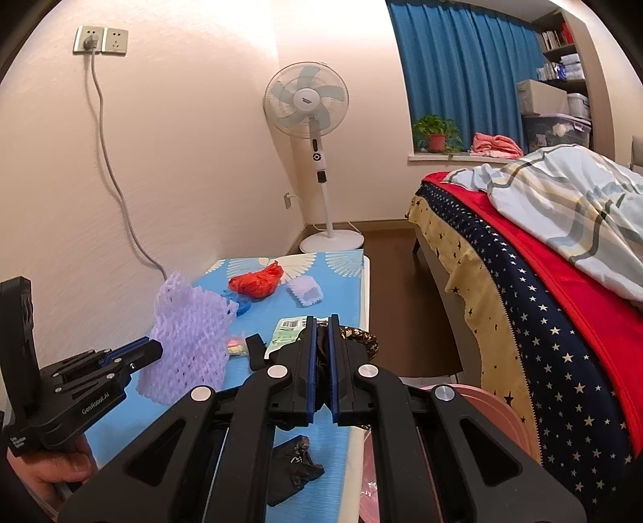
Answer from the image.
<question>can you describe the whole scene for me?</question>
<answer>it's a bedroom with a bed on the right, a white standing fan in the corner and a curtained window at the back. in front there's a table covered in a blue cloth with crumpled bags and other small items on it. black gripper arms reach in from the bottom of the picture, and part of a hand shows at the lower left.</answer>
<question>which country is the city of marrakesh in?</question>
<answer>morocco</answer>
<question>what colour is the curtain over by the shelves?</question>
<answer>the curtain is blue.</answer>
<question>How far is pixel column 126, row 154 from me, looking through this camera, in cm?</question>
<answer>around 37.7 cm</answer>
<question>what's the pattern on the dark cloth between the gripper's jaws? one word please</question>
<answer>spotted</answer>
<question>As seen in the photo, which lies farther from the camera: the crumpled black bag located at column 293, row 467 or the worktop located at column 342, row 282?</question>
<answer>the worktop</answer>
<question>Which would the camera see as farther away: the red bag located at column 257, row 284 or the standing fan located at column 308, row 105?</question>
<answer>the standing fan</answer>
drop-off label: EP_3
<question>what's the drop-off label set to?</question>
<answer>the drop-off label is EP_3.</answer>
